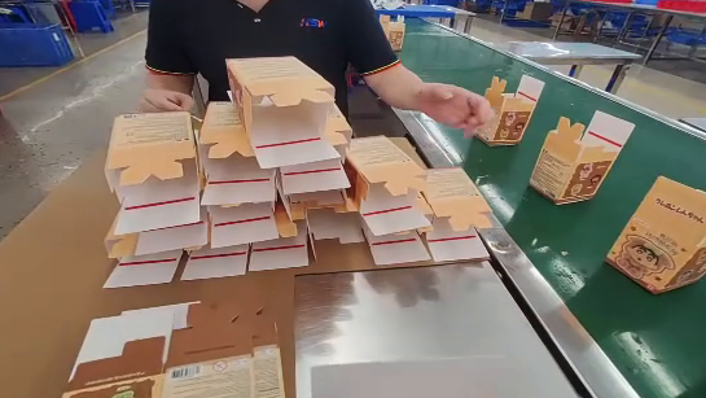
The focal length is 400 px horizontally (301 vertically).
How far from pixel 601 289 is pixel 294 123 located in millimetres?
495

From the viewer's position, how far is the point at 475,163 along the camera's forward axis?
0.809m

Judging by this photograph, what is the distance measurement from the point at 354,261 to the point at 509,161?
19.84 inches

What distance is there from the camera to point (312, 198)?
1.713 feet

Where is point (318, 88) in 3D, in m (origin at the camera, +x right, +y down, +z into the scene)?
(-0.029, -0.122, 0.333)

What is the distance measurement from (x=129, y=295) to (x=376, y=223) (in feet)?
0.933

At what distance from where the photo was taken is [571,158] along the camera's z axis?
1.871 feet

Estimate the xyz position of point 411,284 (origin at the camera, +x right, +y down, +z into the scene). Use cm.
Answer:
(6.9, 13.2, 47.8)

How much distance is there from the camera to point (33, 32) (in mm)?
3374

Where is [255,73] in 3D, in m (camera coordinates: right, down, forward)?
(-0.090, -0.152, 0.367)

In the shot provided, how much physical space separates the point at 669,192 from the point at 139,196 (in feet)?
1.765

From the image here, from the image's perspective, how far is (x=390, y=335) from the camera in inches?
16.22

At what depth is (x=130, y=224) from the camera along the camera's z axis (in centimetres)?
37.7

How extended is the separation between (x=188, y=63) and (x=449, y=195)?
68.1 centimetres

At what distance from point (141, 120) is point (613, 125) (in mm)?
613

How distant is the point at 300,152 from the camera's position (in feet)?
1.212

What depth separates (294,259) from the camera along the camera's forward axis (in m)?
0.500

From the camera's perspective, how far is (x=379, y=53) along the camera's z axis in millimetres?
880
